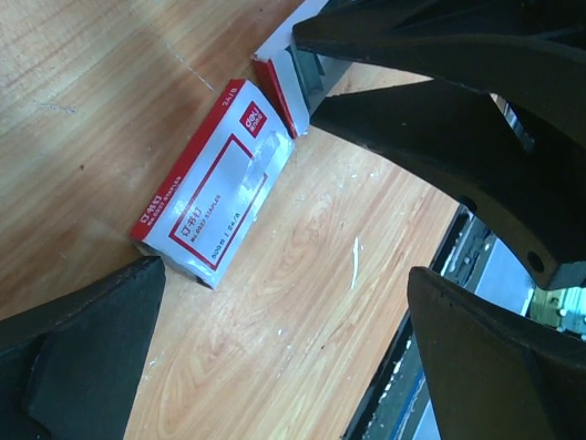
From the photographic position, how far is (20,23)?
0.342ft

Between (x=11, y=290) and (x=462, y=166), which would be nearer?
(x=11, y=290)

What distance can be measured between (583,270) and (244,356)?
14.0 centimetres

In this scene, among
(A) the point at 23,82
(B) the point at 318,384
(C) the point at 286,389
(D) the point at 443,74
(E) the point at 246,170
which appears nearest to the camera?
(A) the point at 23,82

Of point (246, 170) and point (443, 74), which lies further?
point (246, 170)

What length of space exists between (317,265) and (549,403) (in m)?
0.17

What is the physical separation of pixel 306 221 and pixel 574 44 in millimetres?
134

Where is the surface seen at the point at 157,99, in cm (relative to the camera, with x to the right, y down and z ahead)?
(-4.4, -3.9, 13.9)

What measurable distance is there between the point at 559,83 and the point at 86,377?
132 millimetres

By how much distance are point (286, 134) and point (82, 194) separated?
82 millimetres

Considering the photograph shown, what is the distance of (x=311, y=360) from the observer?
0.25 m

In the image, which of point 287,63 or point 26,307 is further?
point 287,63

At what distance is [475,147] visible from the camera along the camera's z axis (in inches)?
6.54

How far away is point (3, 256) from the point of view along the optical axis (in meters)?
0.11

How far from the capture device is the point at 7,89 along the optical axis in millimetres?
105

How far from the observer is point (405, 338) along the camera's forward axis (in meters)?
0.38

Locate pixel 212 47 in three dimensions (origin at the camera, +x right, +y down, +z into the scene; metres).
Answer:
(-0.029, -0.061, 0.152)

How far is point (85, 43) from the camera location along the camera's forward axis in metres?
0.12

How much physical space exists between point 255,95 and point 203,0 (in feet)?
0.12

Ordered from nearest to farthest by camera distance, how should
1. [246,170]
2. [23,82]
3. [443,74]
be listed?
1. [23,82]
2. [443,74]
3. [246,170]

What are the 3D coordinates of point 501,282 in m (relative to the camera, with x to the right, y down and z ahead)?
(0.308, 0.092, 0.645)

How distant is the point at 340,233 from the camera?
9.83 inches

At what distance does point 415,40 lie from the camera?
0.13 metres
